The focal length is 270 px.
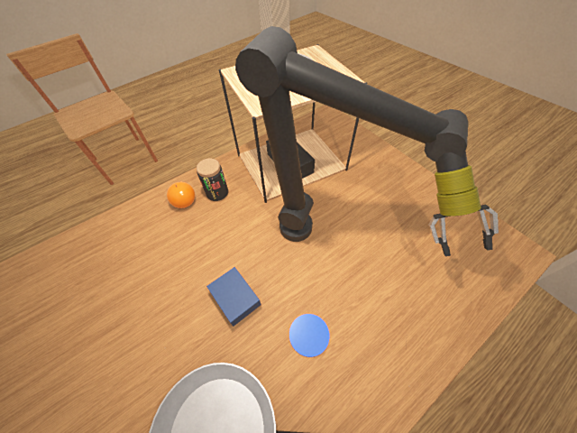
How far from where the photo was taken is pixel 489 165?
2.197 meters

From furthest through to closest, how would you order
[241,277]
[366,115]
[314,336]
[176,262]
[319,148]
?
[319,148] → [176,262] → [241,277] → [314,336] → [366,115]

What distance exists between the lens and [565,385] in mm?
1333

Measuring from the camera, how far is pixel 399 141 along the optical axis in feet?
7.830

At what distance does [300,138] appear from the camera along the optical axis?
104.1cm

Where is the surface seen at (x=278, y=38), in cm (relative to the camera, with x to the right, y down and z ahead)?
(-1.6, -27.4, 41.6)

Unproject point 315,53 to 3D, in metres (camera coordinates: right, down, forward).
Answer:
(0.078, -0.476, 0.791)

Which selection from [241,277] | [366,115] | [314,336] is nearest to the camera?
[366,115]

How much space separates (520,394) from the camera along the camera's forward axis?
1.315m

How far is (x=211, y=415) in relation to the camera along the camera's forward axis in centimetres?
55.7

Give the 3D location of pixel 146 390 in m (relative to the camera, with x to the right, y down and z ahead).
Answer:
(-0.309, 0.377, 0.587)

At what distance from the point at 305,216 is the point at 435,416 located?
50.14 inches

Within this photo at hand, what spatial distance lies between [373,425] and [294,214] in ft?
1.568

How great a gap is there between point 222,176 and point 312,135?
418 mm

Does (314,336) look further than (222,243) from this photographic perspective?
No

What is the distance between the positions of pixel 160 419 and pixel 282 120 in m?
0.622

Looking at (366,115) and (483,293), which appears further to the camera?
(483,293)

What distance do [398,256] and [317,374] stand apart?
1.232ft

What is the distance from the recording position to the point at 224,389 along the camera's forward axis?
1.910ft

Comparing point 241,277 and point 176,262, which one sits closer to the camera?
point 241,277

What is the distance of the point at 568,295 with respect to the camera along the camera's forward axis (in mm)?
1507

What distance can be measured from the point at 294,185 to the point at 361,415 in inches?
19.88

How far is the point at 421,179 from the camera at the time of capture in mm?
923
